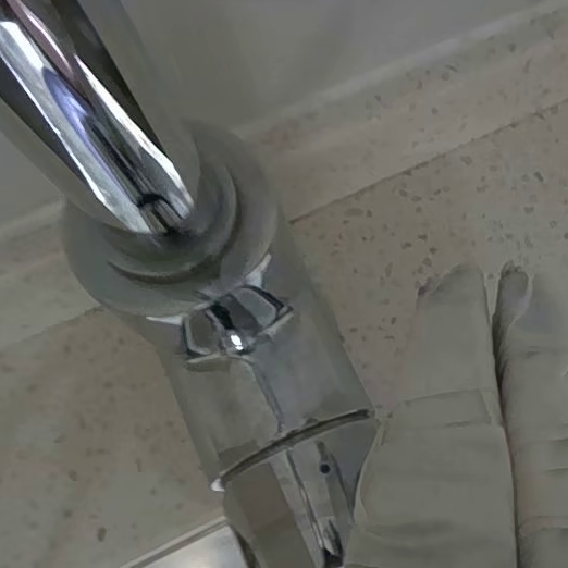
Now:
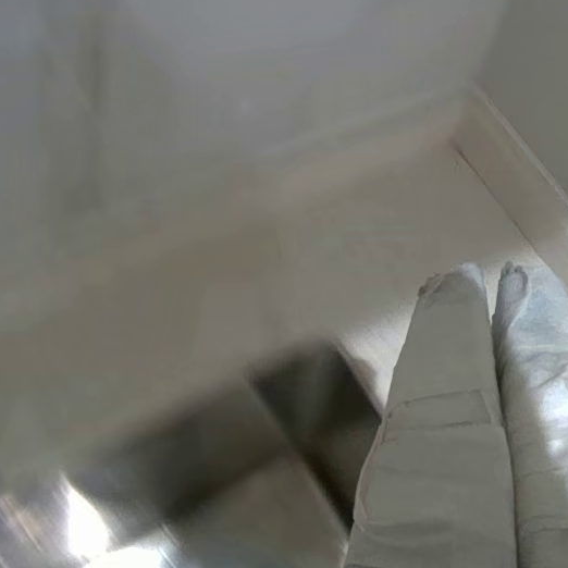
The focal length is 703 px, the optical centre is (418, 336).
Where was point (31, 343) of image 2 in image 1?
[428, 151]
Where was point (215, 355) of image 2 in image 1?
out of view
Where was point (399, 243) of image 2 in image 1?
out of view
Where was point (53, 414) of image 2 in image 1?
[468, 260]
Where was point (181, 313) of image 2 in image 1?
out of view
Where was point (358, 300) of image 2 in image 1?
out of view
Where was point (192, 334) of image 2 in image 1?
out of view
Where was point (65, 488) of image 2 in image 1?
hidden
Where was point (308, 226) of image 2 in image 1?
out of view
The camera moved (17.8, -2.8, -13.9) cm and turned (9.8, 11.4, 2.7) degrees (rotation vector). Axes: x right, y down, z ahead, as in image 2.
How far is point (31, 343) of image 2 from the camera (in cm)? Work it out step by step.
Match in image 1: (428, 151)
Lens distortion: small
Without the rotation = (428, 151) rotated by (-9.8, -11.4, -2.7) degrees = (282, 276)
Disparity in x = 282 − 31 = 251 px
Pixels from centre = 282 − 418 = -136 px
Depth = (focal length × move right − pixels from centre × move ahead) / disparity = (703 × 17.8 − (-136) × (-13.9)) / 251 = (12513.4 − 1890.4) / 251 = 10623 / 251 = 42.3 cm
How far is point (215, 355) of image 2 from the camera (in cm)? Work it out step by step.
Match in image 1: out of view, so can't triangulate
Depth ≈ 43.7 cm
